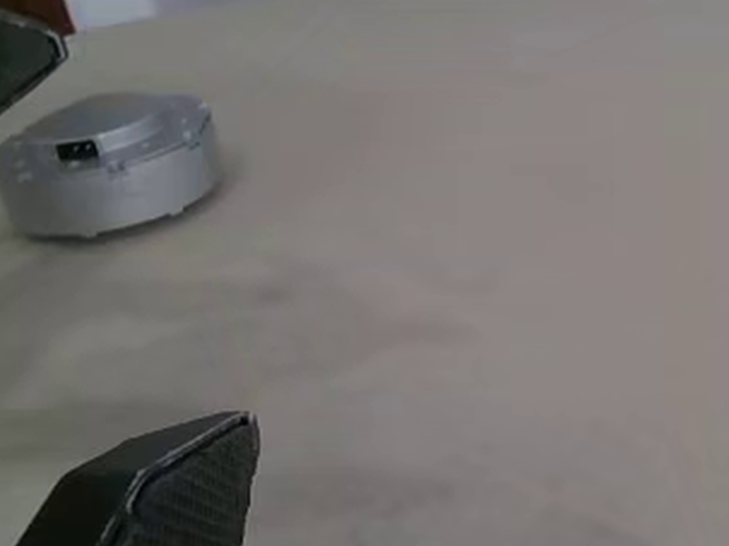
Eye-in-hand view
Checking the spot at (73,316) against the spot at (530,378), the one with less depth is the spot at (530,378).
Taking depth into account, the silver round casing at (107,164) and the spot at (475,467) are 9 in apart.
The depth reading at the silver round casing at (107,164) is 16 in.
